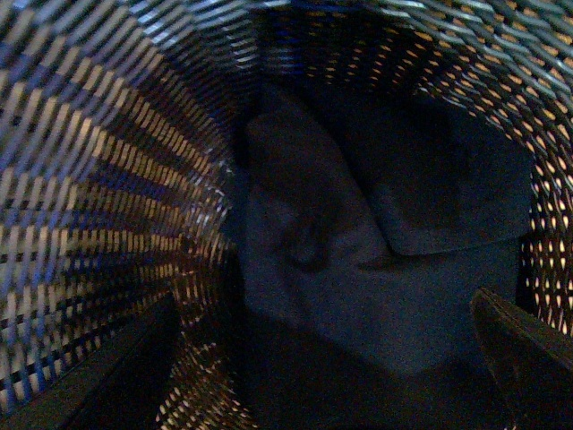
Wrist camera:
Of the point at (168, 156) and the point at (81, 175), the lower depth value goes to the point at (81, 175).
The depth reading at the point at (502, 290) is 235 mm.
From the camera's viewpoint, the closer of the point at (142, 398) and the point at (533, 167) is the point at (142, 398).
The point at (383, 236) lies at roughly 232 mm from the camera.
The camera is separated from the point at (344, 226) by 235 mm.
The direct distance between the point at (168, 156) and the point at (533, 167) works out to 265 mm.
